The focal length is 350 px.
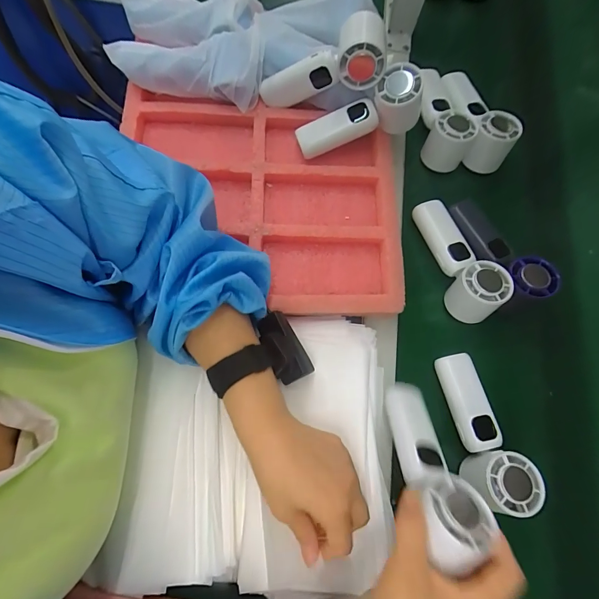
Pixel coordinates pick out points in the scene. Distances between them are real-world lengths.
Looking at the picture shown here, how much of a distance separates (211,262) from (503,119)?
409 mm

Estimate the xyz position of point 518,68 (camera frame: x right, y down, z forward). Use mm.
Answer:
(432, -457, 690)

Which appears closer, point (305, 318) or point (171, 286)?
point (171, 286)

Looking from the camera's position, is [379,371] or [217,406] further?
[379,371]

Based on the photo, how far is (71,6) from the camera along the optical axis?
0.599 m

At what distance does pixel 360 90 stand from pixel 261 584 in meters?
0.519

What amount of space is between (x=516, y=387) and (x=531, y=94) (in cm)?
65.1

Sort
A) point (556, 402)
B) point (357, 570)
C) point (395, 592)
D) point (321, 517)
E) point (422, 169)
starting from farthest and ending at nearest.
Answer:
1. point (422, 169)
2. point (556, 402)
3. point (357, 570)
4. point (321, 517)
5. point (395, 592)

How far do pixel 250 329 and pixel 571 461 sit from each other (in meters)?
0.409

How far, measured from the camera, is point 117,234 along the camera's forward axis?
0.796 feet

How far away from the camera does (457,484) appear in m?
0.276

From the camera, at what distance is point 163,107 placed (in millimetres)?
437

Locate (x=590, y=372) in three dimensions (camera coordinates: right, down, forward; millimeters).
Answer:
(337, 84, 405)

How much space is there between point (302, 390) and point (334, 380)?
1.43 inches

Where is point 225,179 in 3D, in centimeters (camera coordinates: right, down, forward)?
(-9.1, -14.7, 42.9)

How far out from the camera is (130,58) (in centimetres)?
40.6

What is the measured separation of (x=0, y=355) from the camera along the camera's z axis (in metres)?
0.191

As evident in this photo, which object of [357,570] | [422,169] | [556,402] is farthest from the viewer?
[422,169]

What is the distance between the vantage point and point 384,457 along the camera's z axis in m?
0.359

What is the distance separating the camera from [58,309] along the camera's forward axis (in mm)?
221

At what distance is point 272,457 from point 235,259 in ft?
0.567

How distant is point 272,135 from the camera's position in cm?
45.8

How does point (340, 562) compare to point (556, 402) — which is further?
point (556, 402)
